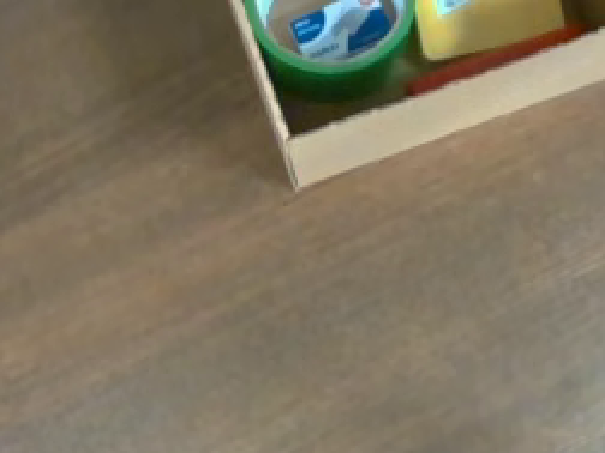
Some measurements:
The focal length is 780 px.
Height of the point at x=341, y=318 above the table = 0 millimeters.
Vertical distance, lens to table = 424 millimeters.
